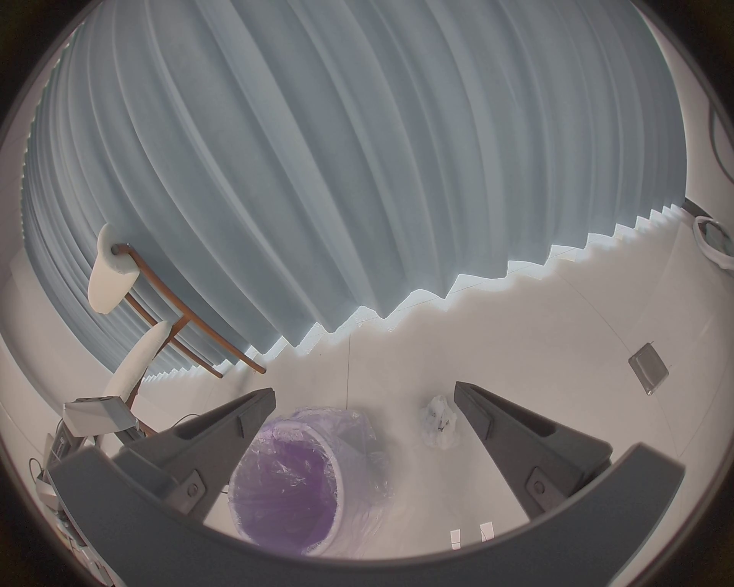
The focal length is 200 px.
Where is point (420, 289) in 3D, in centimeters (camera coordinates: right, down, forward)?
(20.5, -1.8, 73.4)

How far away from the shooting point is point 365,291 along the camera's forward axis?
0.639 metres

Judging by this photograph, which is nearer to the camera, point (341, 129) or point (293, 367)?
point (341, 129)

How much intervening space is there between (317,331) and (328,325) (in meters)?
0.136

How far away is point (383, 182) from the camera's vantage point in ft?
1.571

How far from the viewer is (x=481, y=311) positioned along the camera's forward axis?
1.818 ft

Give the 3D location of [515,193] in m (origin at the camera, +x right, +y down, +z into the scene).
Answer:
(0.408, -0.273, 0.424)

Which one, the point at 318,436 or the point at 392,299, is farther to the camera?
the point at 392,299

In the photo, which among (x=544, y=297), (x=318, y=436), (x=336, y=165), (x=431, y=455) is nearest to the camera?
(x=318, y=436)

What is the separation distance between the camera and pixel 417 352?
1.809ft

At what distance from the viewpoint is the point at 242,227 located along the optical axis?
0.543 meters

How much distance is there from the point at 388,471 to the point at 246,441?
0.451 metres

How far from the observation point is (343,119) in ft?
1.208

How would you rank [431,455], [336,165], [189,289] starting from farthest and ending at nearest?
[189,289], [336,165], [431,455]

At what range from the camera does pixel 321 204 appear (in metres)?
0.464

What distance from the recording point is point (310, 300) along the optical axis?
624mm

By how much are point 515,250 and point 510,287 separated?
0.123 metres

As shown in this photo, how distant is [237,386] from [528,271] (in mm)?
1261

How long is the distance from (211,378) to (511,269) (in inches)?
58.29

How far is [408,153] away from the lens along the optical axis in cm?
37.5

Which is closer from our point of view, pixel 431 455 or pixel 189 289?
pixel 431 455

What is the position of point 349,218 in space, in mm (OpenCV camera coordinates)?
(-43, -188, 475)

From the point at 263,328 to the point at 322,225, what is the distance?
525 millimetres
